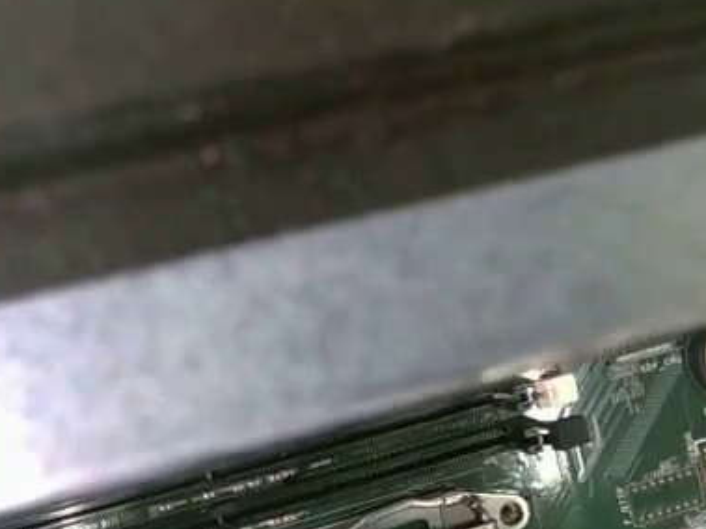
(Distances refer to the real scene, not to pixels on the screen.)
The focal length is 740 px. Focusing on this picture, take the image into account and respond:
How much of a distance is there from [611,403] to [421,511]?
0.181ft

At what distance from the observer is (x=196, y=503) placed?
16.5 centimetres

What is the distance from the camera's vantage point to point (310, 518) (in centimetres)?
16.8

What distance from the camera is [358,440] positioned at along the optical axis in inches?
6.74

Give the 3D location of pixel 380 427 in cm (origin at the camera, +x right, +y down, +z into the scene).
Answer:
(0.6, 3.8, 17.2)

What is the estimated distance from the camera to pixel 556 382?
163mm

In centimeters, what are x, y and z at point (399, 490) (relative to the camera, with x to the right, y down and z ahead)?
(1.1, 5.4, 17.2)

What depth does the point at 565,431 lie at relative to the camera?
0.533 feet

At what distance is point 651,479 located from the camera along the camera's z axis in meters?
0.184

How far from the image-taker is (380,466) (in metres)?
0.172

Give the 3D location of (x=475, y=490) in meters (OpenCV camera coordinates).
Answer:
(0.030, 0.055, 0.176)

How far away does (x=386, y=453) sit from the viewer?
172 mm

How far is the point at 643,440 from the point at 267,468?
0.308 ft

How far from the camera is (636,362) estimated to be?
18.6 centimetres

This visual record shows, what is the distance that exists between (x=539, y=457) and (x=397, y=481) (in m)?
0.036

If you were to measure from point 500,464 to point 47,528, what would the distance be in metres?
0.106
